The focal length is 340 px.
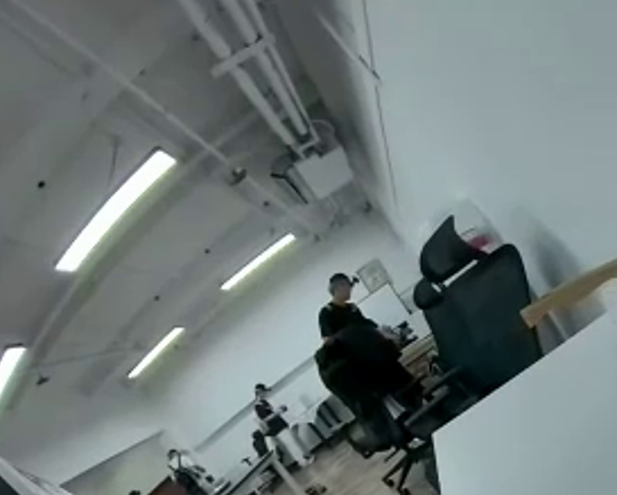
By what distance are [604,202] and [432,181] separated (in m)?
1.55

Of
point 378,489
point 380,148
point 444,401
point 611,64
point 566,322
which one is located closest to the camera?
point 611,64

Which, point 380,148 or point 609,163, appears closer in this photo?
point 609,163

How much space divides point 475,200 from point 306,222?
4.00 m

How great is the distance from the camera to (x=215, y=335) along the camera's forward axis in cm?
578.6

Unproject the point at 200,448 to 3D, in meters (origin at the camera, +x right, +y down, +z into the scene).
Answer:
(-2.013, 3.022, 5.383)

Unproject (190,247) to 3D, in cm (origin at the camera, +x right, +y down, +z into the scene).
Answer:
(-157.4, -4.2, 513.1)

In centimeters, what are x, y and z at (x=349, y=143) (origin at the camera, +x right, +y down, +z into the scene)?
(44.2, -129.2, 456.7)

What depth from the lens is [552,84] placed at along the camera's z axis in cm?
63.5

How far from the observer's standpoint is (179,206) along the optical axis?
14.600ft

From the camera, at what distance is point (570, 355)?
418 mm

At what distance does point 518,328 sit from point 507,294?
0.13 m

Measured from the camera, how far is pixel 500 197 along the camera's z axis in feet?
4.05

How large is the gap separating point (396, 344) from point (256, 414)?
12.564 feet

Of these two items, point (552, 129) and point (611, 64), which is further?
point (552, 129)

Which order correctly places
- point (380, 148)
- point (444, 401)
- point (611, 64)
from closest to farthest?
point (611, 64)
point (444, 401)
point (380, 148)

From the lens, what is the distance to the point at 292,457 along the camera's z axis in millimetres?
4953

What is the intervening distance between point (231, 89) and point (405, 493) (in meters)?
3.75

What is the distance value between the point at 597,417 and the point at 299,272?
5502 millimetres

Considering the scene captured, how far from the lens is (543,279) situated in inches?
46.79

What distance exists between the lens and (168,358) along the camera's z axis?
19.512 feet

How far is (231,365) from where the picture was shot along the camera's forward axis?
5.59 m

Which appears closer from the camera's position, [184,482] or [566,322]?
[566,322]
